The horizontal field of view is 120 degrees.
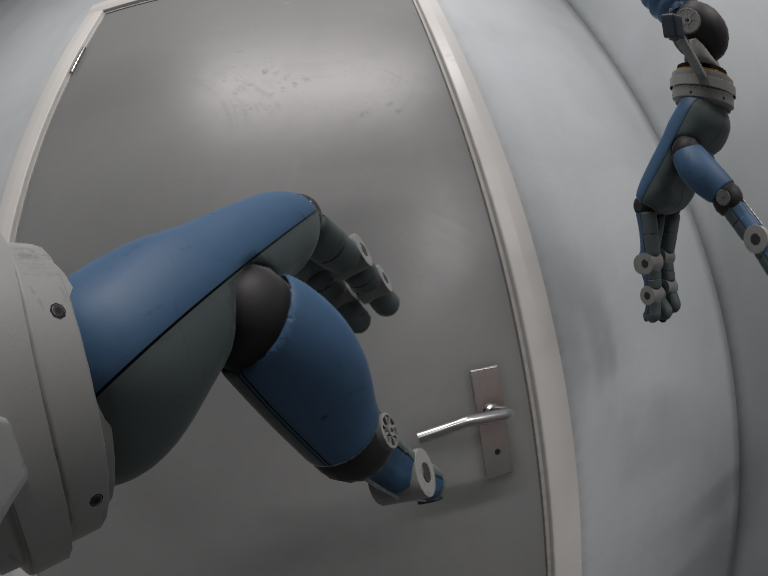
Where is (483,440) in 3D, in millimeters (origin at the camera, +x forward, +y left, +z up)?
(431, -128, -196)

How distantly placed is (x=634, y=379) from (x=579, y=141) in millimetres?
468

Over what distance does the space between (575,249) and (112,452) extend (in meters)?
0.620

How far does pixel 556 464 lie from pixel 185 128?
75.2cm

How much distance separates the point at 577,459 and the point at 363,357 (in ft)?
1.574

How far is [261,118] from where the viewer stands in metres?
0.515

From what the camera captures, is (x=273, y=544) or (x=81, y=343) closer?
(x=81, y=343)

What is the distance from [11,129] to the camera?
42.0 centimetres

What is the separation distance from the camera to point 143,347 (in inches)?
2.72

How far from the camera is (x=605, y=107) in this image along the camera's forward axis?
0.693 meters

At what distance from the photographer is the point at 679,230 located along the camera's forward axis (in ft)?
2.059

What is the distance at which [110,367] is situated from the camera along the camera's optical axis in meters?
0.062

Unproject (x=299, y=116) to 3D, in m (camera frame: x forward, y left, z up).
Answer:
(0.527, 0.134, 0.272)

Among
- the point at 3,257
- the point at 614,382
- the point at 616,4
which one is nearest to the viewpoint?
the point at 3,257

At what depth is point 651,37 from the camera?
0.623 meters

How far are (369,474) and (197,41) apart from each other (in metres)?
0.791

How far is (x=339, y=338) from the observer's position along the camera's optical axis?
0.126 m

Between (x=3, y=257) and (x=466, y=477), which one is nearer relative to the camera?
(x=3, y=257)

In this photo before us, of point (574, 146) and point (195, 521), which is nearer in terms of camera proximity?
point (195, 521)

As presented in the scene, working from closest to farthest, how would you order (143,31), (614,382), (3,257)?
(3,257) < (614,382) < (143,31)

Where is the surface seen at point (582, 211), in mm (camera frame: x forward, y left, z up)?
(571, -350, 135)

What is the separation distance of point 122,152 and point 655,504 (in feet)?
3.572

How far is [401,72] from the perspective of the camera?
1.949 ft
